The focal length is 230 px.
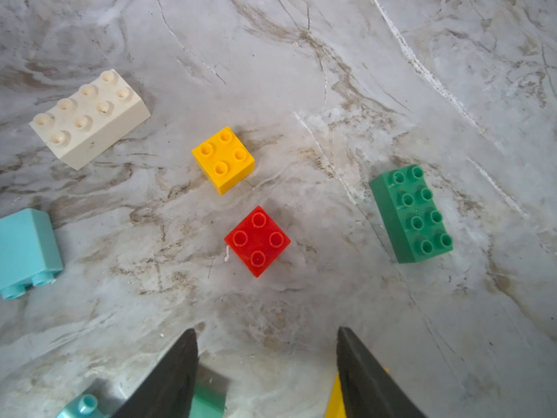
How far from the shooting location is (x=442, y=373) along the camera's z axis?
0.170 meters

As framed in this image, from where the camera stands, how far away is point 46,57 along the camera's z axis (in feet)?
0.578

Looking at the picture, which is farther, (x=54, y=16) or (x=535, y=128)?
(x=535, y=128)

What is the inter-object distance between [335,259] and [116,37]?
246 millimetres

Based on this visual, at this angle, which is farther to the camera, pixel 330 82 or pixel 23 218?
pixel 330 82

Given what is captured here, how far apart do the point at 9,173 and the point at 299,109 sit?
8.52 inches

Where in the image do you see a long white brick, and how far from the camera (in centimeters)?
(89,118), 15.0 centimeters

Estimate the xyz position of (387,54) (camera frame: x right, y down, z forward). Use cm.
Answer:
(10.5, -13.9, 23.2)

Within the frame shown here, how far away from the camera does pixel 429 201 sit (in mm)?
175

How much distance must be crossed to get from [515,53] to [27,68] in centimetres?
45.7

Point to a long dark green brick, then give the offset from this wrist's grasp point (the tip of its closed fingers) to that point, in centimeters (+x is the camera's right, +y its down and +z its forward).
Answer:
(411,214), offset (9.9, -4.7, 7.8)

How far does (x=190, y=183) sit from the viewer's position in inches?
6.78

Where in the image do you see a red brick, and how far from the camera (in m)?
[258, 240], 0.151 m

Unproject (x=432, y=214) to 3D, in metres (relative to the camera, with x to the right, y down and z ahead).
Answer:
(0.110, 0.003, 0.174)

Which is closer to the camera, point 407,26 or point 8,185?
point 8,185

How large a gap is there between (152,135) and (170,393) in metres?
0.163

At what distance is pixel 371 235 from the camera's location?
18.5 cm

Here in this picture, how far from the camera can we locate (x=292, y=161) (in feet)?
0.621

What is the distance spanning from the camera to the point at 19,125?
161 mm

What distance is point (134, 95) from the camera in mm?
161

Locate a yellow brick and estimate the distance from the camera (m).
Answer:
[223,159], 0.161 m
